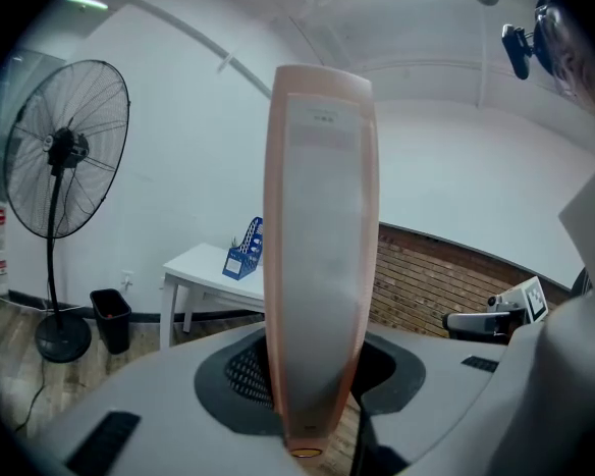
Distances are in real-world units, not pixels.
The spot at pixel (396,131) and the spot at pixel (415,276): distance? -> 138.3 cm
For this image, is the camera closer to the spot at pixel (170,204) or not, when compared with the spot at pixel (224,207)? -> Yep.
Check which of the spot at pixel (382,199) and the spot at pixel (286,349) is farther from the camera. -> The spot at pixel (382,199) is the more distant one.
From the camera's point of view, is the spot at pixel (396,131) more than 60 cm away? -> Yep.
